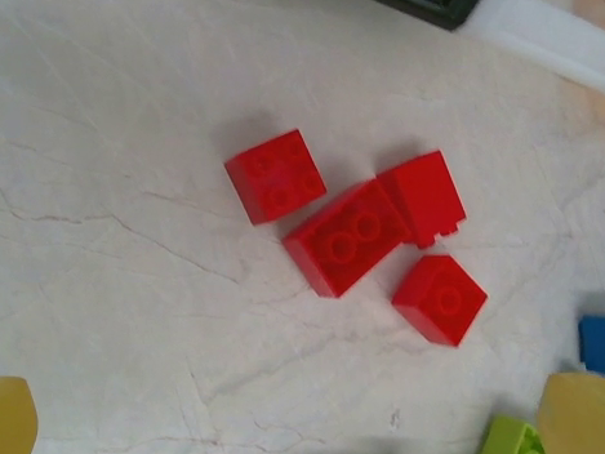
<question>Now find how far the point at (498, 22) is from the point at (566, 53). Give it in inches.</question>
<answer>Approximately 1.8 in.</answer>
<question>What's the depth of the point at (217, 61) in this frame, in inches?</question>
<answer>Approximately 8.9 in.</answer>
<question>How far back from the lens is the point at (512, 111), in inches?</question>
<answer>Approximately 11.8 in.</answer>
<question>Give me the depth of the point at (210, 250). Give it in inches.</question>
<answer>Approximately 8.6 in.</answer>
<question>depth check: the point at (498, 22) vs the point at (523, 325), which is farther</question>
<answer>The point at (523, 325).</answer>
